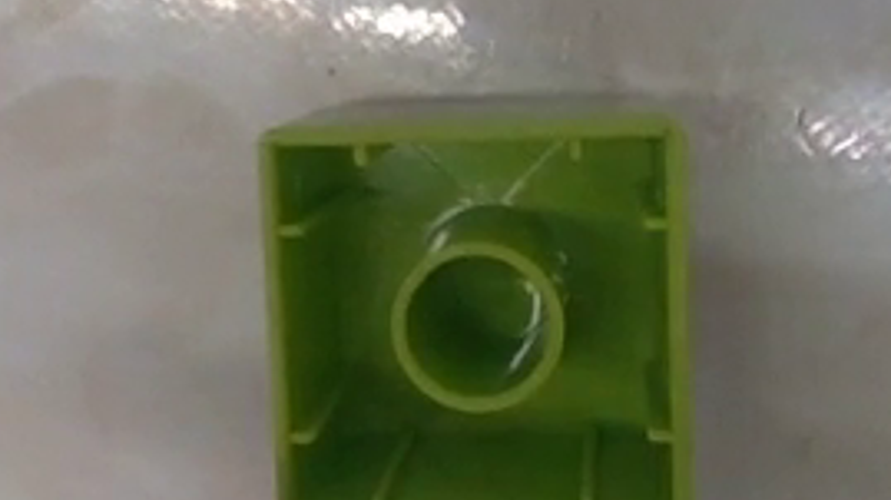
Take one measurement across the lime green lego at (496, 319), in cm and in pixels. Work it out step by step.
True size ≈ 3.1 cm
Edge pixels: (270, 325), (687, 314)
Apparent size = √((687 − 270)² + (325 − 314)²) = 417 px
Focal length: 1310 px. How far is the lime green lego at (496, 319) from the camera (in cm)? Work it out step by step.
Depth = focal length × true size ÷ apparent size = 1310 × 3.1 ÷ 417 = 9.7 cm
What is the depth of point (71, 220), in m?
0.124
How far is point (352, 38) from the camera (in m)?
0.121
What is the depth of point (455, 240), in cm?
9.9
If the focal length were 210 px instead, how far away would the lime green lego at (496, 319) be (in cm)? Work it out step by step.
Depth = focal length × true size ÷ apparent size = 210 × 3.1 ÷ 417 = 1.6 cm
